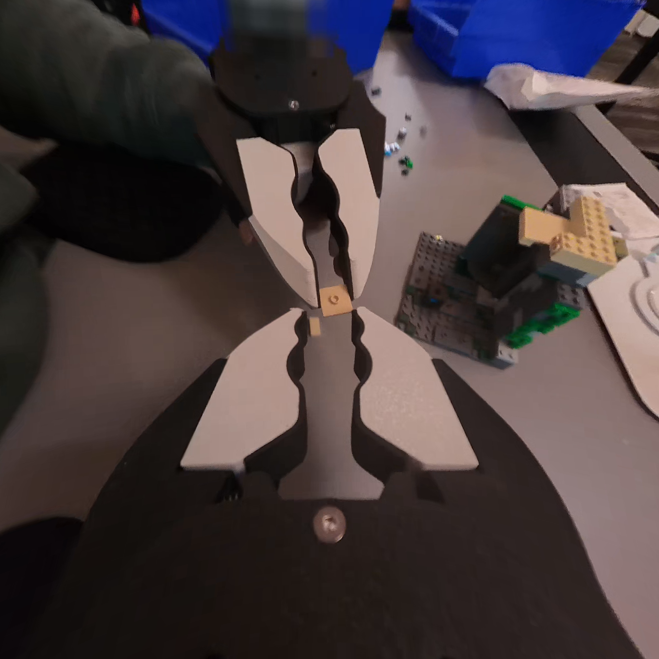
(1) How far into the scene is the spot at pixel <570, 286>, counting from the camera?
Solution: About 18.1 cm.
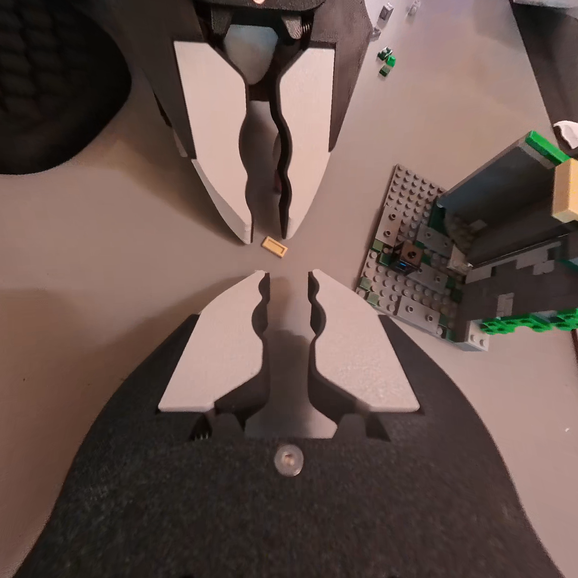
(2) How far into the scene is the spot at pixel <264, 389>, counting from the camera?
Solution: About 7.7 cm.
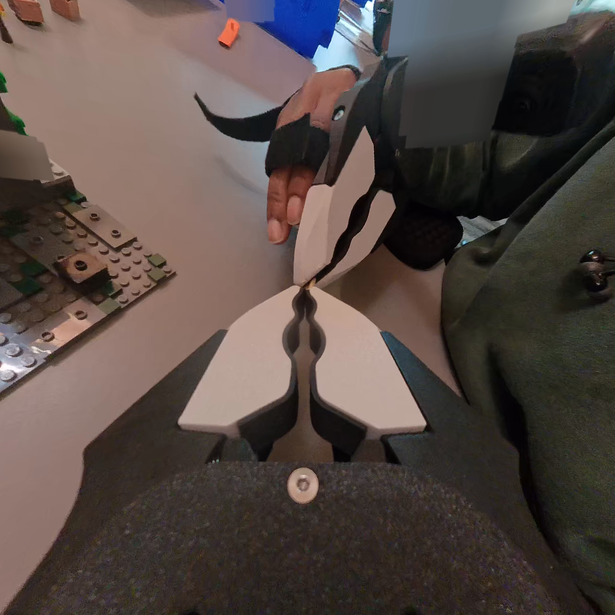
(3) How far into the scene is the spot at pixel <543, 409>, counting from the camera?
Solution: About 18.4 cm.
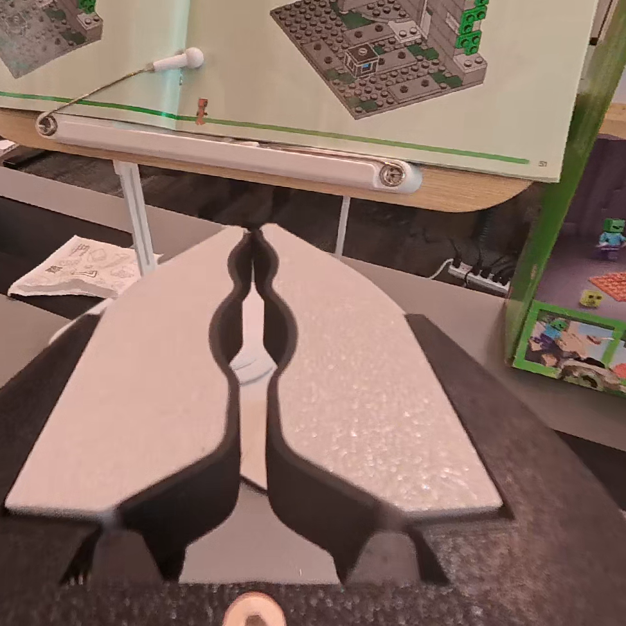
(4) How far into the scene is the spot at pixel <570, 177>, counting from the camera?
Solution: About 35.0 cm.
